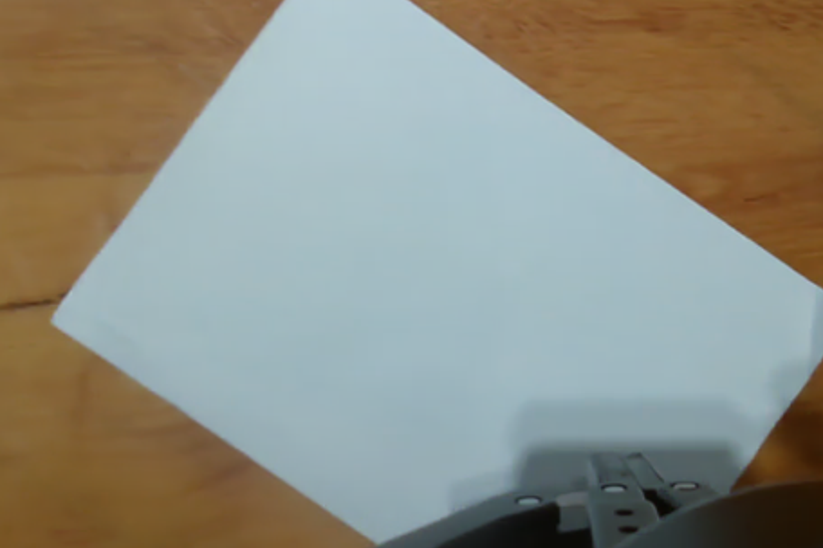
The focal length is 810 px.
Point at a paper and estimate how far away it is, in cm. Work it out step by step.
Position in the image: (403, 282)
Edges: (189, 132), (636, 445)
Apparent span = sqrt((636 - 189)^2 + (445 - 132)^2) = 546 px
True span ≈ 24.9 cm
Depth = focal length * true span / apparent span = 810 * 24.9 / 546 = 36.9 cm
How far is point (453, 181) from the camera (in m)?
0.38
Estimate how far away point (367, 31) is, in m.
0.38
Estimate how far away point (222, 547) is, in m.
0.37
